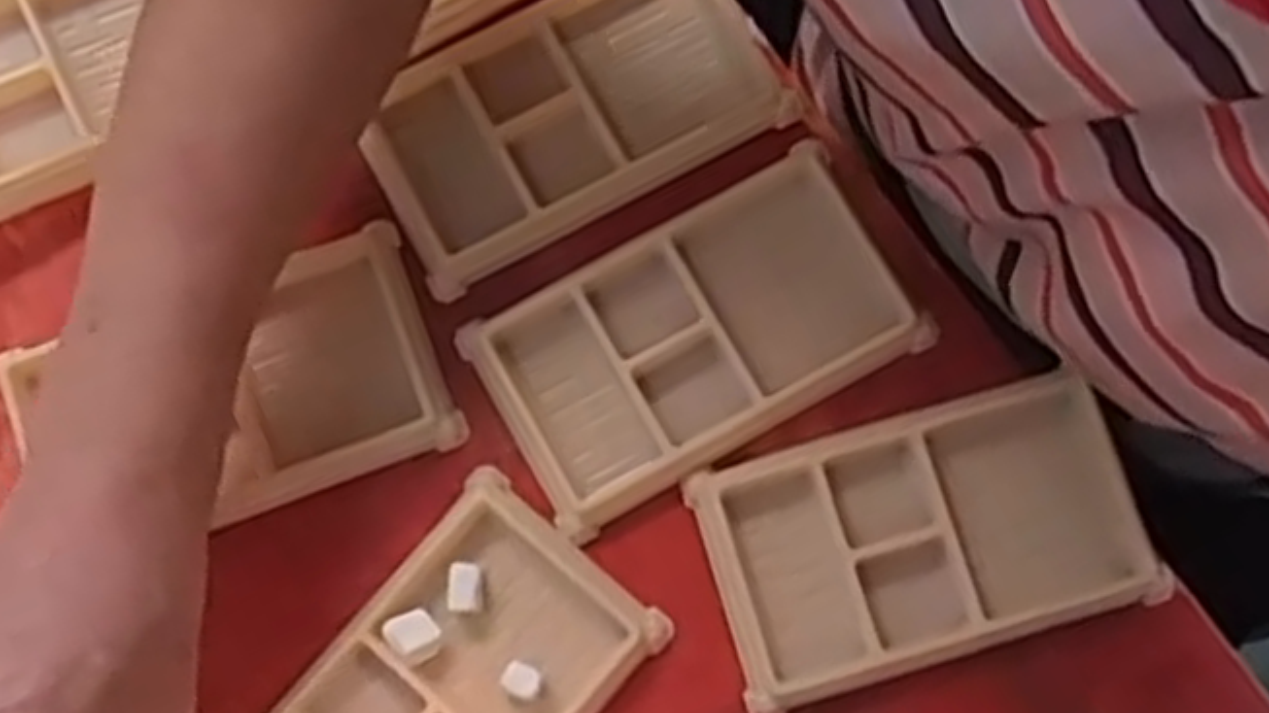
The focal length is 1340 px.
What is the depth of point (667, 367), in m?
0.439
